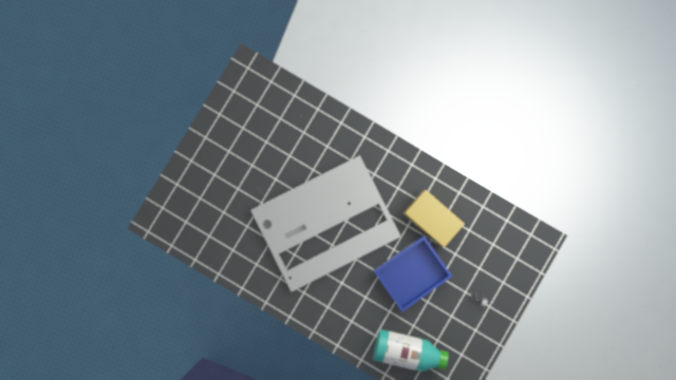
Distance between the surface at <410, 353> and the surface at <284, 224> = 30 cm
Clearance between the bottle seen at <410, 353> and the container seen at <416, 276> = 4 cm
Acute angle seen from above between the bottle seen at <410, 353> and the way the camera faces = 75°
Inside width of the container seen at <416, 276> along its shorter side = 7 cm
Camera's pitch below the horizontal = 87°
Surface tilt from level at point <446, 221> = 0°
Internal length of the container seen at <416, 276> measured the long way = 10 cm
